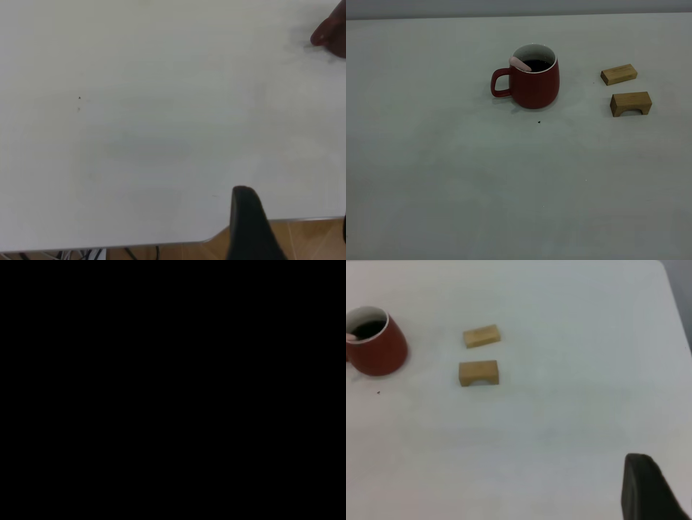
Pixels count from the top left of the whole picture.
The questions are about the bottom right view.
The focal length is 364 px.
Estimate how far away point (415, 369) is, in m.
0.610
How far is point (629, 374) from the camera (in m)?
0.603
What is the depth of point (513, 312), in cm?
68.5
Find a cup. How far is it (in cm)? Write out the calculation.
Pixel: (377, 349)
Endpoints: (356, 308), (389, 373)
Span in the image = √((389 − 356)² + (373 − 308)²) = 73 px
Physical span ≈ 11.2 cm
Distance from the camera = focal length × physical span / span in the image = 364 × 11.2 / 73 = 55.8 cm
